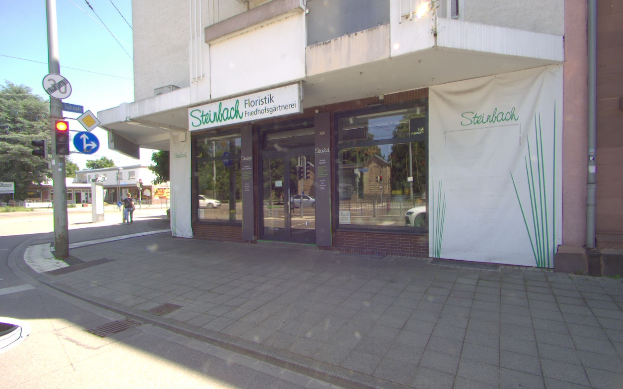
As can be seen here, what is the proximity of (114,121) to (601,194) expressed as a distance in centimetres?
1084

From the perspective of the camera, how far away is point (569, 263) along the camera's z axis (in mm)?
5032

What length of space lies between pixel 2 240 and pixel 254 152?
420 inches

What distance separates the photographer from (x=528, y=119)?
5.43m

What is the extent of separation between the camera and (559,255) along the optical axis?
510 centimetres

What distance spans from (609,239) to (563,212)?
0.69 meters

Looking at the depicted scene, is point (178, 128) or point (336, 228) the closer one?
point (336, 228)

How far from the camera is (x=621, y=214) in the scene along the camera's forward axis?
487 centimetres

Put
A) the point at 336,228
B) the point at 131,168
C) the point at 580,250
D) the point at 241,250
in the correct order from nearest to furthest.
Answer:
the point at 580,250 < the point at 336,228 < the point at 241,250 < the point at 131,168

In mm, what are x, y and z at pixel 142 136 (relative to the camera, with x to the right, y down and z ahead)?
(-5846, -2111, 10988)

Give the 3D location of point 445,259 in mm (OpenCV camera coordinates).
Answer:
(2578, 1100, 6141)

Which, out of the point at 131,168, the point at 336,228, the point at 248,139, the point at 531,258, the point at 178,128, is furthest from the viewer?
the point at 131,168

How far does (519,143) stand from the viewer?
217 inches

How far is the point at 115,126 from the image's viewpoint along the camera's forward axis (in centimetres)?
945

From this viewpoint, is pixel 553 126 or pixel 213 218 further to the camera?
pixel 213 218

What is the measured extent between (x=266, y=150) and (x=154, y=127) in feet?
11.4

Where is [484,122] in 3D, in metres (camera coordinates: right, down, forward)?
(3.12, -1.36, 5.75)

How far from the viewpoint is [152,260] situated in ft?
23.7

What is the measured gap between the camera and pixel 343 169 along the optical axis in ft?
25.8

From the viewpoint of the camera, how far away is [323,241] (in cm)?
739

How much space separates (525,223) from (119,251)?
938 cm

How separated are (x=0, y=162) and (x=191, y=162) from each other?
58420 mm

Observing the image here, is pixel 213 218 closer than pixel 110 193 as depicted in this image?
Yes
